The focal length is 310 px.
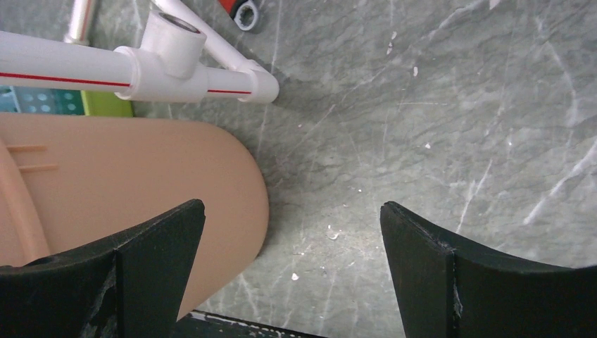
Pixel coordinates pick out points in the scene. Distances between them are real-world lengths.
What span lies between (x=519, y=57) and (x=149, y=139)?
1.015 feet

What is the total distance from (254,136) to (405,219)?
282 millimetres

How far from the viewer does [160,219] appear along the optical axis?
0.112 metres

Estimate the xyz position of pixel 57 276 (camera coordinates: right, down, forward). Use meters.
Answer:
(-0.050, 0.022, 0.062)

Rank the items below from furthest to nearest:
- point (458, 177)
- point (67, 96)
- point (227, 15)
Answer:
point (67, 96), point (227, 15), point (458, 177)

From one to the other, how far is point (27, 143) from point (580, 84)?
376 mm

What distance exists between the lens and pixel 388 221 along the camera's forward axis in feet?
0.446

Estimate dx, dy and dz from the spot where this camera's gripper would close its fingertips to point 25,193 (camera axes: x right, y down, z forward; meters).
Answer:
(-0.145, -0.004, 0.015)

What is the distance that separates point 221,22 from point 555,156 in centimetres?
36.7

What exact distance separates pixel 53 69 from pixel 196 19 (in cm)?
24.7

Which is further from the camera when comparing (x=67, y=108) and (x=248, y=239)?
(x=67, y=108)

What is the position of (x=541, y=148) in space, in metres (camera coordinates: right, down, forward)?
(0.185, -0.015, 0.236)

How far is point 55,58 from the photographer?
156 millimetres

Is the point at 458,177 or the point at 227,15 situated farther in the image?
the point at 227,15

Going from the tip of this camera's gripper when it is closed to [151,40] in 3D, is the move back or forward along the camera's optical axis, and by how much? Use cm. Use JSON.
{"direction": "forward", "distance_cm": 4.9}

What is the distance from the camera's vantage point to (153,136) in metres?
0.271

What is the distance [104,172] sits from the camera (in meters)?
0.212

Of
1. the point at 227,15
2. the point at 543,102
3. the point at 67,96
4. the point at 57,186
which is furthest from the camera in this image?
the point at 67,96

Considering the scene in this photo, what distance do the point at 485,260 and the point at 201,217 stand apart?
120 mm

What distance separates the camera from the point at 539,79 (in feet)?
0.756

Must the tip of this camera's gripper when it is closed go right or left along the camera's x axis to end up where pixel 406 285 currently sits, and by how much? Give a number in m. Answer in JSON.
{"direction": "right", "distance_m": 0.044}

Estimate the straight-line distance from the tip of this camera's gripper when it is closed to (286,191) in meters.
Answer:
0.211

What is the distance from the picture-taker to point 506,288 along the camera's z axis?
0.188 feet

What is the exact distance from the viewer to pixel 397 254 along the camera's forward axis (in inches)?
4.82

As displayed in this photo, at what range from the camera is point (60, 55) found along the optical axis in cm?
15.8

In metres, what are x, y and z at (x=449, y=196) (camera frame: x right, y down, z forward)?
(0.131, 0.026, 0.273)
